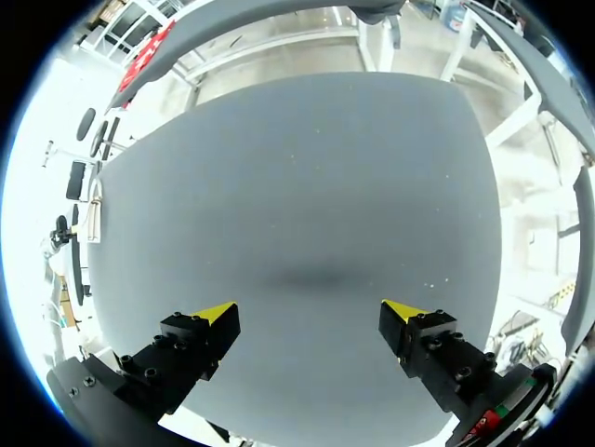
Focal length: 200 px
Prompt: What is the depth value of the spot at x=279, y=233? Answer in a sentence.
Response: The spot at x=279, y=233 appears at a camera distance of 23 cm.

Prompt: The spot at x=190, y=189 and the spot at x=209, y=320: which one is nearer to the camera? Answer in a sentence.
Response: Out of the spot at x=190, y=189 and the spot at x=209, y=320, closest to the camera is the spot at x=209, y=320.

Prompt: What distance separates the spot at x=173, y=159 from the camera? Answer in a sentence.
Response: From where the picture was taken, the spot at x=173, y=159 is about 28 cm away.

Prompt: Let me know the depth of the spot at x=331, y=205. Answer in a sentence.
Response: Looking through the camera, the spot at x=331, y=205 is about 22 cm away.

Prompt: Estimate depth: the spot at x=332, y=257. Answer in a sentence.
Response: The spot at x=332, y=257 has a depth from the camera of 21 cm.

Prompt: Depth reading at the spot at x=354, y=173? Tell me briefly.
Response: The spot at x=354, y=173 is at a depth of 21 cm.

